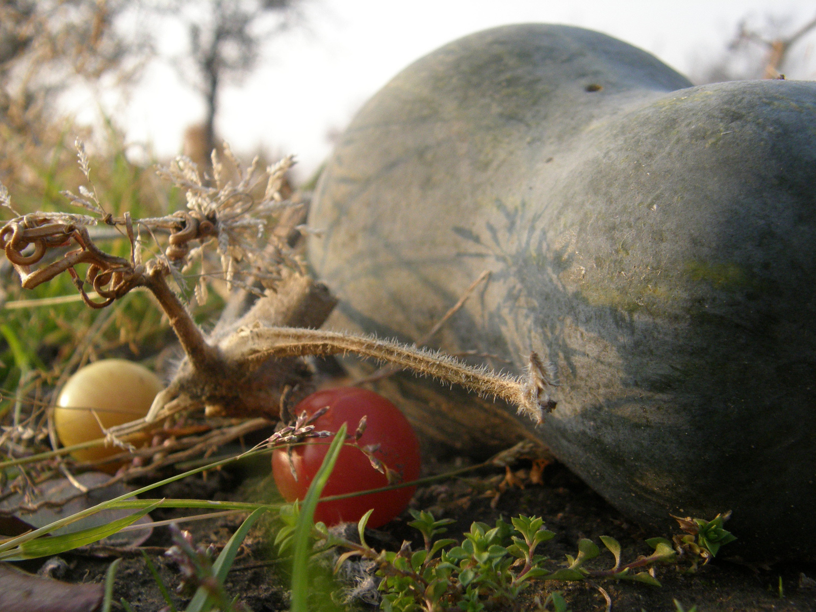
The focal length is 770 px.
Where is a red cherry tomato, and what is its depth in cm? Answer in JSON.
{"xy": [352, 457], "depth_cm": 14.2}
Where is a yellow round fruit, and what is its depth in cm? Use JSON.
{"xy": [103, 400], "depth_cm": 17.6}
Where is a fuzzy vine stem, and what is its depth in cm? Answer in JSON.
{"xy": [408, 359], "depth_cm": 13.0}
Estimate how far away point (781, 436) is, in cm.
11.9
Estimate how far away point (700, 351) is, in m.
0.119
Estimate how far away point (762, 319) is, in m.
0.115
